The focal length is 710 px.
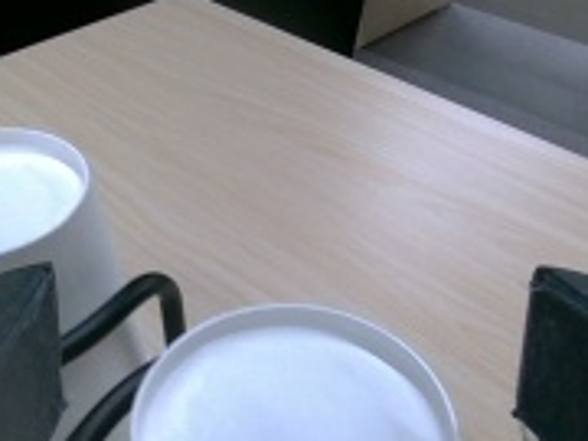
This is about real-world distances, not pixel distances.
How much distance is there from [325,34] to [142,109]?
96.8 cm

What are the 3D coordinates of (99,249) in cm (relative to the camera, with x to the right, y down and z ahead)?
(-4.9, 0.7, 17.4)

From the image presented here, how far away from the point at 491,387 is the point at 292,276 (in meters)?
0.111

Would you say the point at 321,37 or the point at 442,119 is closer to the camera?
the point at 442,119

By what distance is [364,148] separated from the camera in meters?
0.465

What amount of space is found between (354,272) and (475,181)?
116mm

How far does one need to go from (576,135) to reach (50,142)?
5.685 feet

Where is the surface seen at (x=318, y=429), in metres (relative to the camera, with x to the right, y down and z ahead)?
(0.004, 0.035, 0.119)

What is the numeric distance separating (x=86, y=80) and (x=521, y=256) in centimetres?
33.4

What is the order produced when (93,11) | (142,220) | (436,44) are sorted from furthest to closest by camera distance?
1. (436,44)
2. (93,11)
3. (142,220)

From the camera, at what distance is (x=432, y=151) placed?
46.6cm

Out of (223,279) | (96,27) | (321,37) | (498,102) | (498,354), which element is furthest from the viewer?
(498,102)

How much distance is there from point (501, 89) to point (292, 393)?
74.97 inches

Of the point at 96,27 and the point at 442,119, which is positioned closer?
the point at 442,119

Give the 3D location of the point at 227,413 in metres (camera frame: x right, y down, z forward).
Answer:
(-0.012, 0.033, 0.120)

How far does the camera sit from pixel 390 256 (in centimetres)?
38.4

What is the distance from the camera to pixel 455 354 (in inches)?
13.04

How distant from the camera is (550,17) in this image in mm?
1617

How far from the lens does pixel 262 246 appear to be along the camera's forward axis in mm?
386

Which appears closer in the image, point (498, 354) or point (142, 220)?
point (498, 354)

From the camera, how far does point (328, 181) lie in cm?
43.6

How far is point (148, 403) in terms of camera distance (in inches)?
4.71

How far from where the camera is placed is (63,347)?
157 mm
